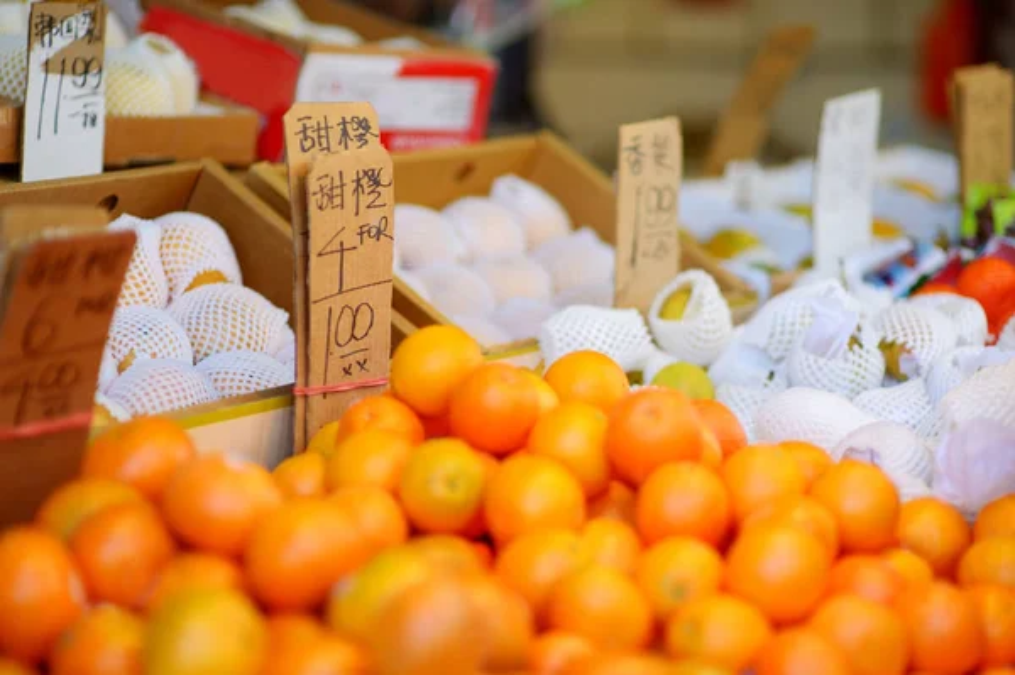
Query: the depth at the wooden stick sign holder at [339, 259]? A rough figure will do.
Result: The image puts the wooden stick sign holder at [339, 259] at a depth of 125cm.
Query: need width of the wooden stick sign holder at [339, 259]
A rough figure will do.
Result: Edge to edge, the wooden stick sign holder at [339, 259] spans 7cm.
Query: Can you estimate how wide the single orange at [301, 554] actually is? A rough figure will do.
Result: A grasp on the single orange at [301, 554] requires a jaw opening of about 7cm.
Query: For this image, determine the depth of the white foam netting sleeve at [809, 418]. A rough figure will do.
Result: Measured from the camera, the white foam netting sleeve at [809, 418] is 135cm away.
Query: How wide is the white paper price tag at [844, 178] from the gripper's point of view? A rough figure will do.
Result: To fit around the white paper price tag at [844, 178], the fingers should spread 6cm.
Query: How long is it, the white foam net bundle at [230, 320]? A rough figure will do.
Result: The maximum extent of the white foam net bundle at [230, 320] is roughly 10cm.
